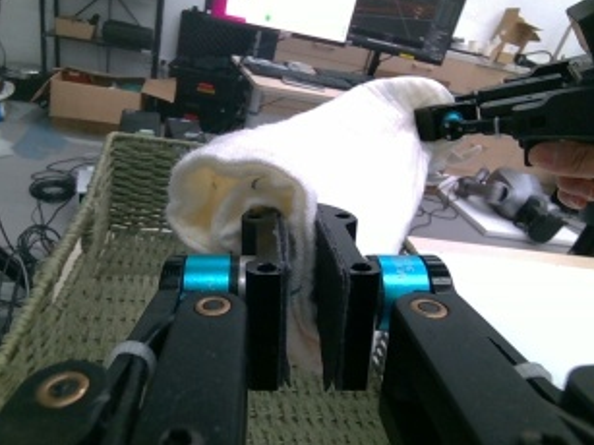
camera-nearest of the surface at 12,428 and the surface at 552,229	the surface at 12,428
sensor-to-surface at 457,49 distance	299 centimeters
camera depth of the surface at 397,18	183 centimeters
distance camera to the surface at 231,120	287 centimeters
